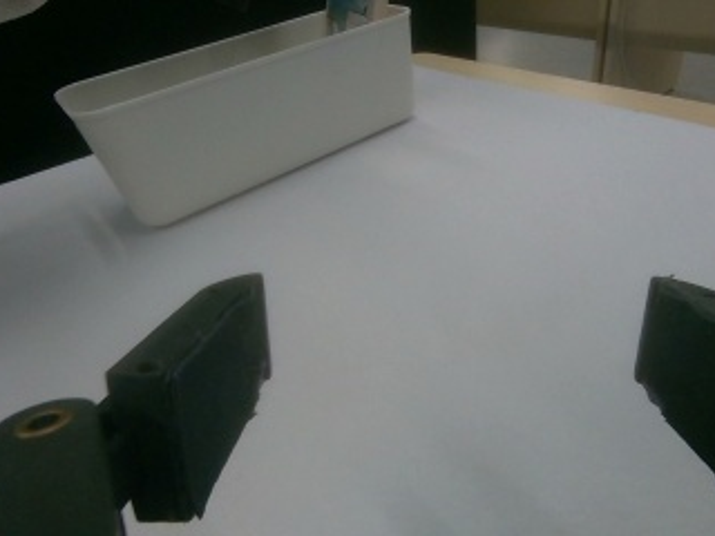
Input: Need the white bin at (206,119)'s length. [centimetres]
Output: around 25.5 cm
